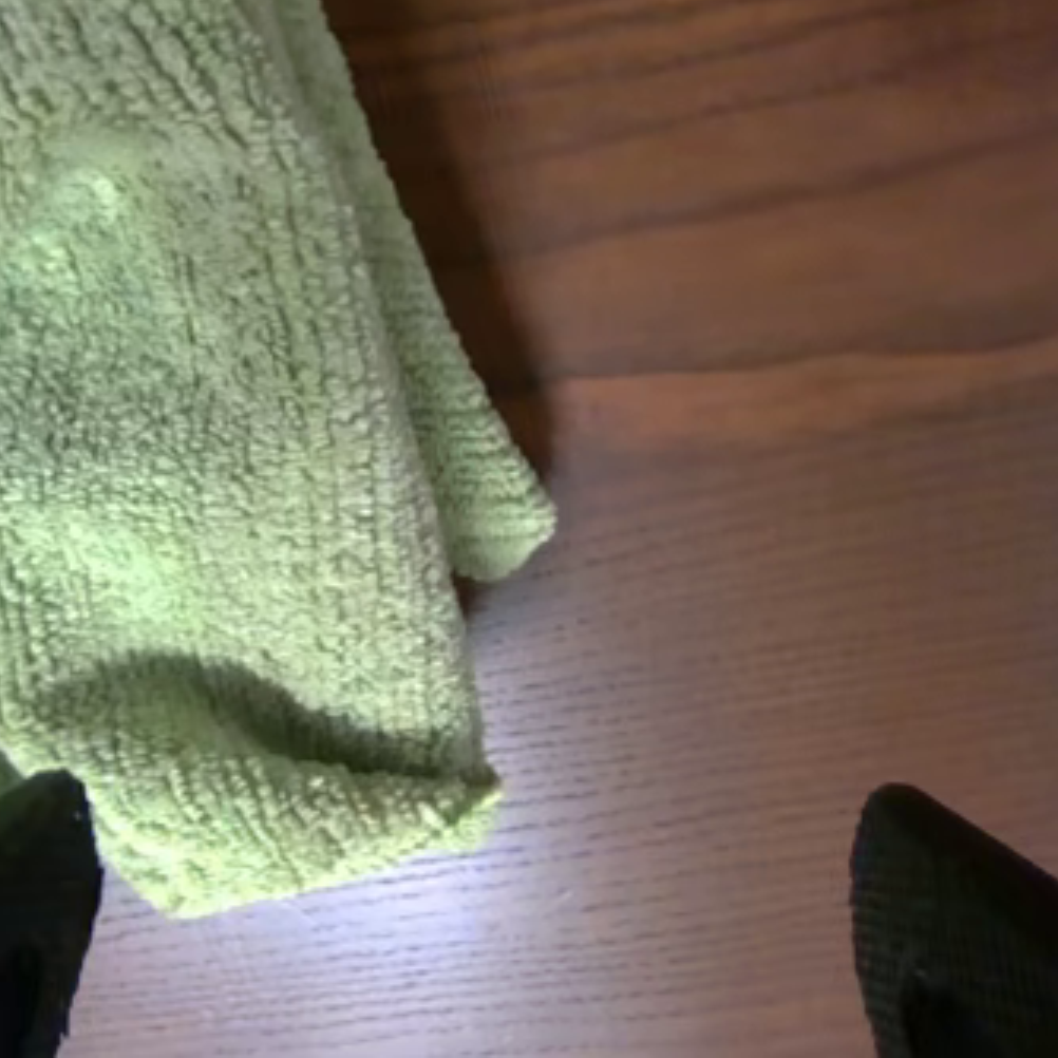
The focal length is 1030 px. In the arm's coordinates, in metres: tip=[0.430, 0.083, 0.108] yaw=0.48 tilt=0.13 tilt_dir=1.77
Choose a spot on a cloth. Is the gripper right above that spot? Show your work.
Cloth: pixel (33, 422)
Going straight down, the gripper lands at: (452, 590)
Offset right in the picture ≈ -0.061 m
Offset up in the picture ≈ 0.026 m
Picture right, in the arm's axes = (cos(yaw), sin(yaw)) = (cos(0.48), sin(0.48)) = (0.887, 0.462)
Picture up, in the arm's axes = (-sin(yaw), cos(yaw)) = (-0.462, 0.887)
Move = offset right · picture right + offset up · picture up = -0.061 · (0.887, 0.462) + 0.026 · (-0.462, 0.887) = (-0.066, -0.005) m
New position = tip + move = (0.430, 0.083) + (-0.066, -0.005) = (0.364, 0.078) m
Length of the move = √((-0.066)² + (-0.005)²) = 0.066 m
Lined up (within 0.02 m)? 0.066 ≥ 0.02, so no
